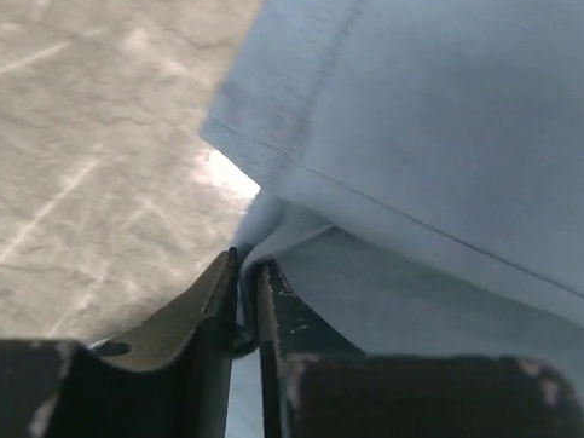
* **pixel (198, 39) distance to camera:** 14.3 centimetres
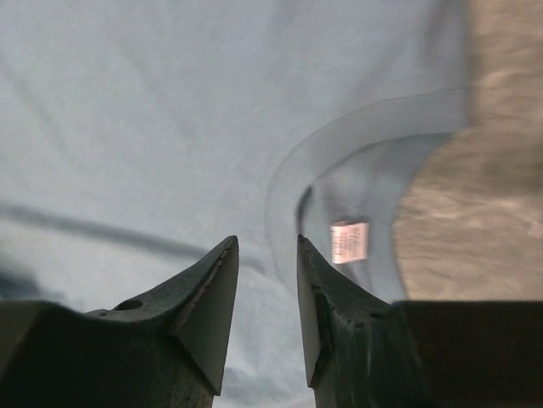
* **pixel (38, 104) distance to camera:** 25.8 centimetres
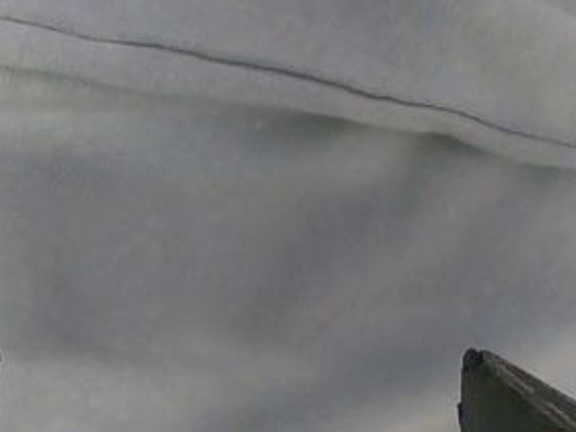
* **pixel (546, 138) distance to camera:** 18.4 centimetres
